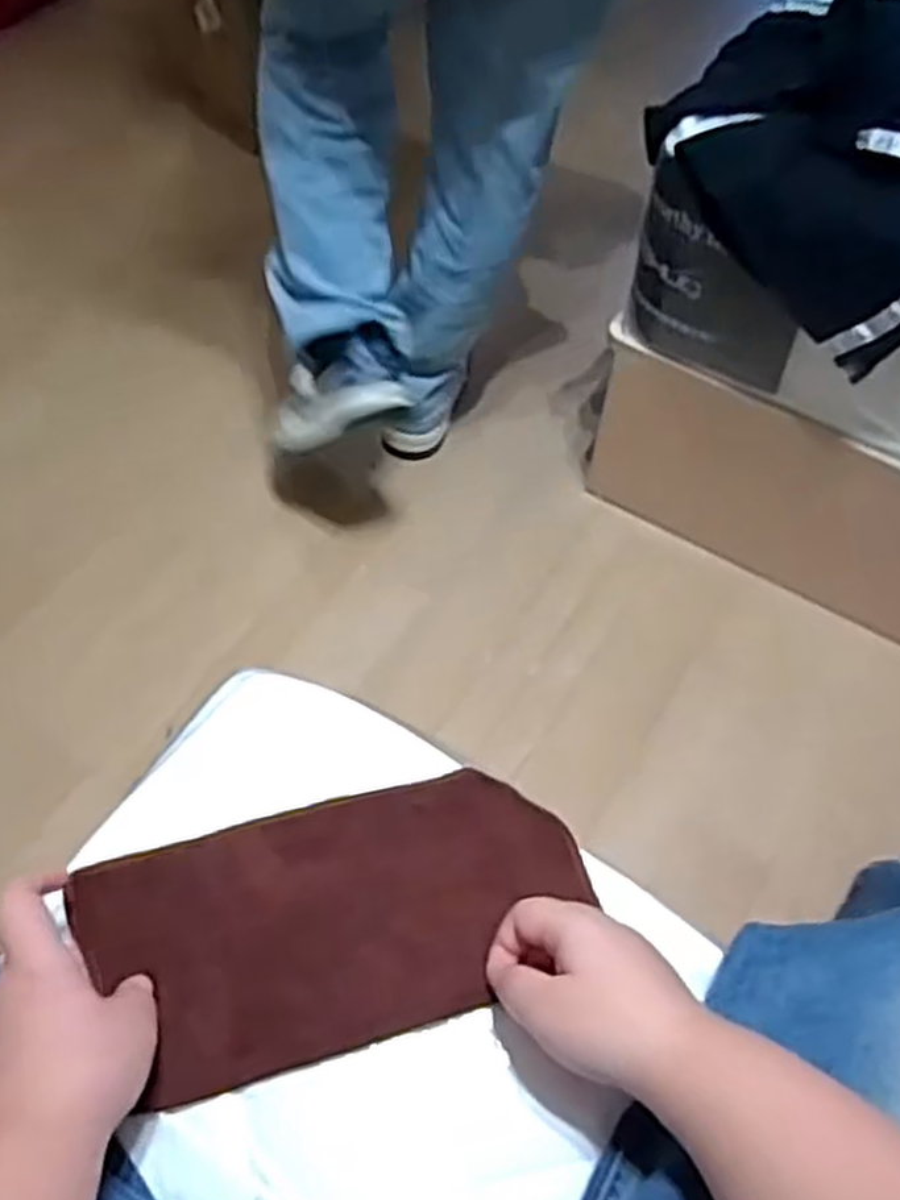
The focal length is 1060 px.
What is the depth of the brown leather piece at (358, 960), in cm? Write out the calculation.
Edge pixels: (97, 991), (571, 833)
Real size ≈ 28.7 cm
Apparent size = √((571 - 97)² + (991 - 833)²) = 500 px
Distance = focal length × real size / apparent size = 1060 × 28.7 / 500 = 60.8 cm
